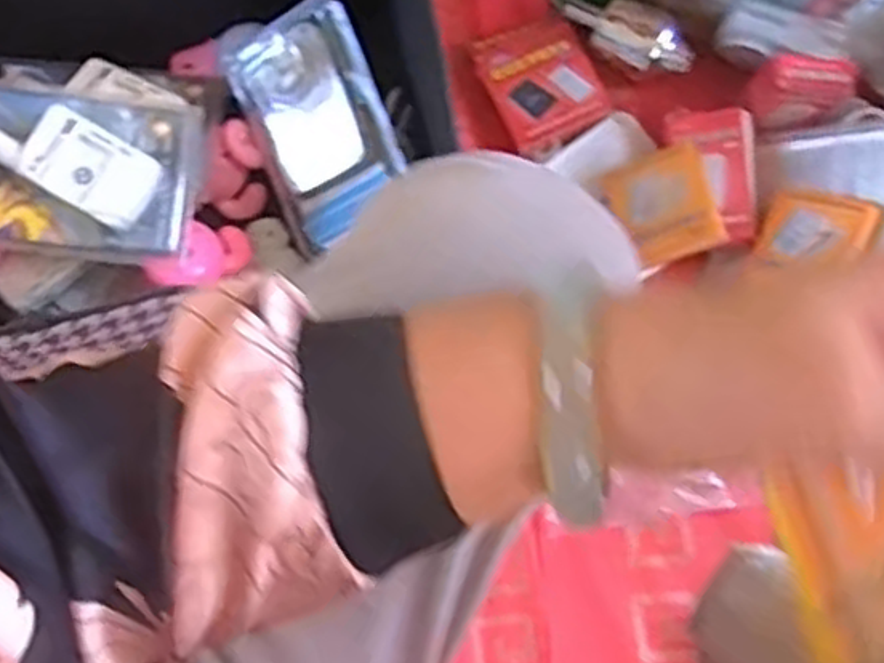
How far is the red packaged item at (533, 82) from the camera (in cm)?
83.3
